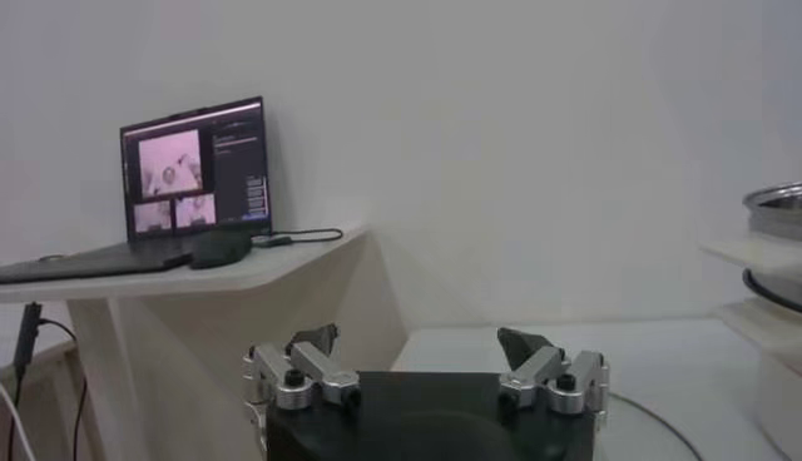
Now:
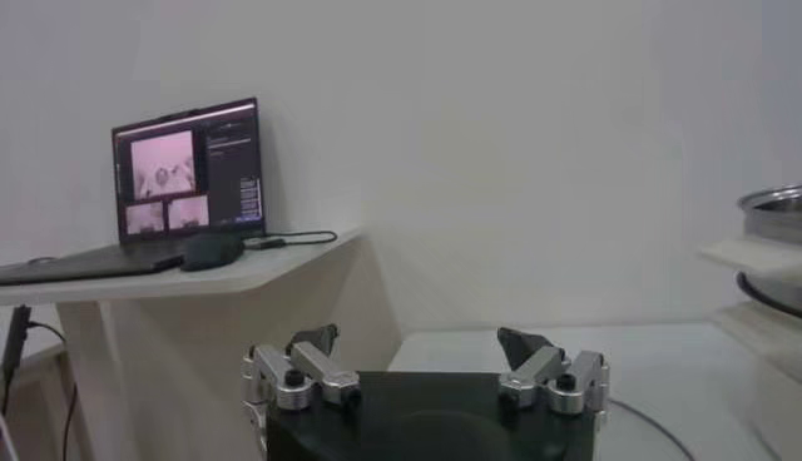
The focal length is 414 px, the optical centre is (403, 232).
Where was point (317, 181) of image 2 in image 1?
[323, 179]
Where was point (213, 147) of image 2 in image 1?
[220, 145]
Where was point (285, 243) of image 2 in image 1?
[291, 241]
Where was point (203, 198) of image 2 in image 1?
[210, 196]
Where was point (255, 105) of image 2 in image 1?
[261, 104]
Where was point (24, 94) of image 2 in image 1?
[33, 94]
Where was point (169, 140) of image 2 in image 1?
[176, 140]
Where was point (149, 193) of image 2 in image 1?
[157, 192]
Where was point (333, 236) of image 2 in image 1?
[339, 233]
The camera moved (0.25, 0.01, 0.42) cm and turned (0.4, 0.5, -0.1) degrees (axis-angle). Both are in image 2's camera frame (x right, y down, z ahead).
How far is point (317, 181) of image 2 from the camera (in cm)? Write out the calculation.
In image 1: (323, 179)
Lens distortion: small
Corrected for the turn = (323, 179) rotated by (-0.4, -0.5, 0.1) degrees = (319, 182)
Parallax in x = 319 - 317 = 2 px, too small to triangulate
Estimated depth ≈ 76.5 cm
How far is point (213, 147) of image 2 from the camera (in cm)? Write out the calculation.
In image 1: (220, 145)
Lens distortion: small
Corrected for the turn = (220, 145) rotated by (-0.4, -0.5, 0.1) degrees = (216, 147)
Parallax in x = 216 - 213 = 3 px, too small to triangulate
Estimated depth ≈ 77.3 cm
